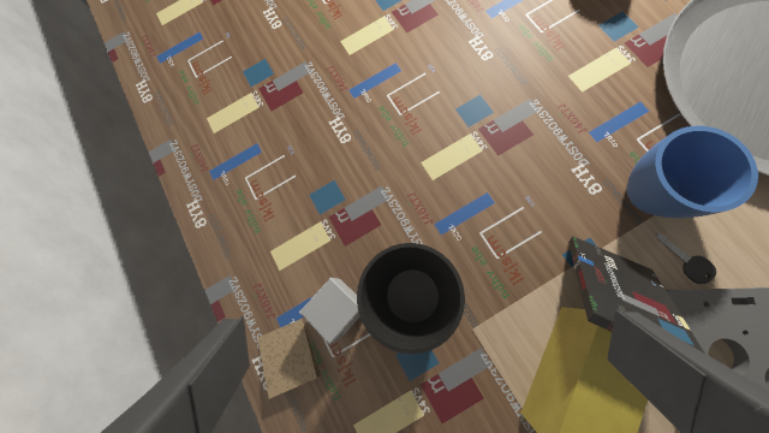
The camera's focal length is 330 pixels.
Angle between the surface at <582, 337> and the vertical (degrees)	0
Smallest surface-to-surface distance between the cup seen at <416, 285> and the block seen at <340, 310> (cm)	1.1
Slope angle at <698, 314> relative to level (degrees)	0
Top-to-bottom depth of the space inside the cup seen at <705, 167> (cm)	5.5
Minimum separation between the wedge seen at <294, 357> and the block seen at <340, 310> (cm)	1.3
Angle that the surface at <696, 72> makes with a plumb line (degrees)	90
